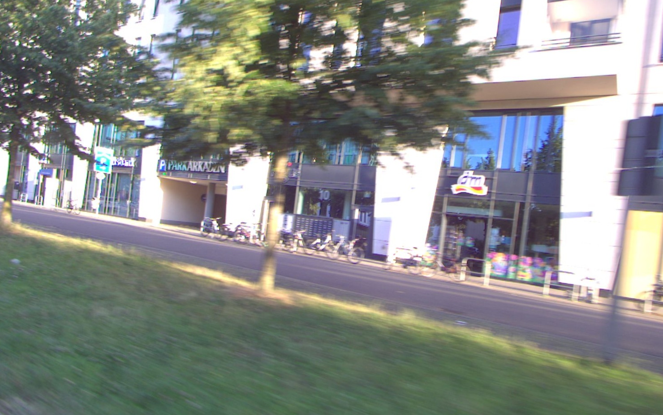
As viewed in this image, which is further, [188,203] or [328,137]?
[188,203]

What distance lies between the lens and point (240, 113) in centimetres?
672

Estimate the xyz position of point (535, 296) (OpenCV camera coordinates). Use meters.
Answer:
(6.49, 2.71, 13.53)

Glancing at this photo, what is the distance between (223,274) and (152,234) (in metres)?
13.4

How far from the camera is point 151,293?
7.11 m

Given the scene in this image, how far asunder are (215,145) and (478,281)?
12.9 m

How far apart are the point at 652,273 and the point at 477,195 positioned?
694cm

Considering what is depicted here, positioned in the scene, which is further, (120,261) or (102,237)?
(102,237)

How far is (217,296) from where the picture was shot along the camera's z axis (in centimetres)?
715

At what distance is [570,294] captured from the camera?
1496cm

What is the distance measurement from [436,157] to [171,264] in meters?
13.0

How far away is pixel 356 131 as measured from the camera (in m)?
6.63

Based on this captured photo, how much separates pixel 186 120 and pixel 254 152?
1.15 meters

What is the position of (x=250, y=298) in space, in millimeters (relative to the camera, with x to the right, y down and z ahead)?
(-1278, 1397, 7065)

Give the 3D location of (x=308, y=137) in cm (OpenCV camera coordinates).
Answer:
(-36, -108, 723)

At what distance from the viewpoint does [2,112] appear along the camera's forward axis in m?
12.0

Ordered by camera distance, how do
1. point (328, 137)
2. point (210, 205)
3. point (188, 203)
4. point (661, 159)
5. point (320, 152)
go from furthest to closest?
point (188, 203) → point (210, 205) → point (320, 152) → point (328, 137) → point (661, 159)

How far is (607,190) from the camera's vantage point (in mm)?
15752

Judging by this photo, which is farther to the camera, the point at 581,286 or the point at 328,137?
the point at 581,286

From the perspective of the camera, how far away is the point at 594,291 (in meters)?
15.6

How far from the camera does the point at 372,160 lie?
7.59m

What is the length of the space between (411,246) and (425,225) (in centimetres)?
108

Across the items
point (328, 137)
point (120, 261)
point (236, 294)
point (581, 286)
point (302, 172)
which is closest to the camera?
point (328, 137)
